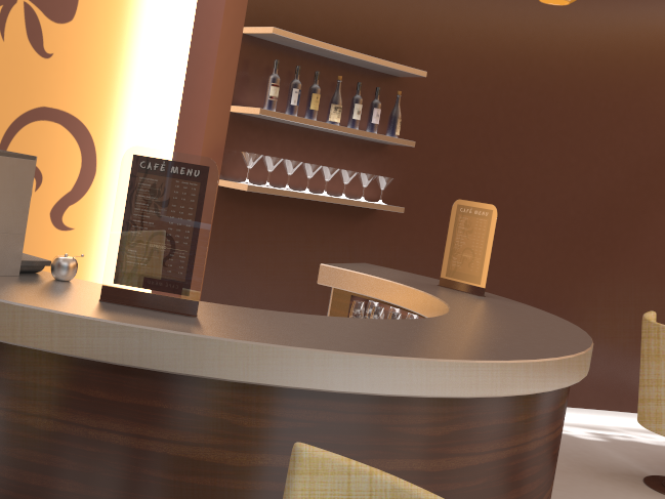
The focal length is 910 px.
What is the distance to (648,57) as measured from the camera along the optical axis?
686 centimetres

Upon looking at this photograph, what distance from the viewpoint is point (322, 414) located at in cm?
227

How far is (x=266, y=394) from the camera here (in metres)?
2.22

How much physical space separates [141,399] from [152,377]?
6 centimetres

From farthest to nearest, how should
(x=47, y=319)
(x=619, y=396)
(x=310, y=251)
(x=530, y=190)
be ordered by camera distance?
(x=619, y=396) → (x=530, y=190) → (x=310, y=251) → (x=47, y=319)

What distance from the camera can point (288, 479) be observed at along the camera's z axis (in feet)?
5.54

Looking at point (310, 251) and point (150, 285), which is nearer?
point (150, 285)

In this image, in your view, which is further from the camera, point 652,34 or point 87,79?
point 652,34

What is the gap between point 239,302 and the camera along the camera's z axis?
5.36 meters

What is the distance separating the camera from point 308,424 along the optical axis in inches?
89.1

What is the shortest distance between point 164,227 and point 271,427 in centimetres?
58

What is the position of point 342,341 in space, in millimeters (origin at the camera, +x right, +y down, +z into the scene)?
(26, 237, 2359)

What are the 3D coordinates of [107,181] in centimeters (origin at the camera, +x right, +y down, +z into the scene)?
(-136, -41, 541)

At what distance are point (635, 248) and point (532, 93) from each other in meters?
1.51

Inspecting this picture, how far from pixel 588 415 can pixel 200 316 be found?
5.46 meters

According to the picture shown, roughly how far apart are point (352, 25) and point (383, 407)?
371 cm

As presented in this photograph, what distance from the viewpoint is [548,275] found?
6.77 metres

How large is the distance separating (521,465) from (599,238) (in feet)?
14.7

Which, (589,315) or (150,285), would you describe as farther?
(589,315)

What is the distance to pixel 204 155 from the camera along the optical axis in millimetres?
5201

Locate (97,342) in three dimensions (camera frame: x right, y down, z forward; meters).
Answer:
(-0.55, 0.22, 2.12)

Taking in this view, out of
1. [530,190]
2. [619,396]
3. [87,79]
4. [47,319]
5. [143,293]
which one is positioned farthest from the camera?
[619,396]

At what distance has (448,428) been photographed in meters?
2.46
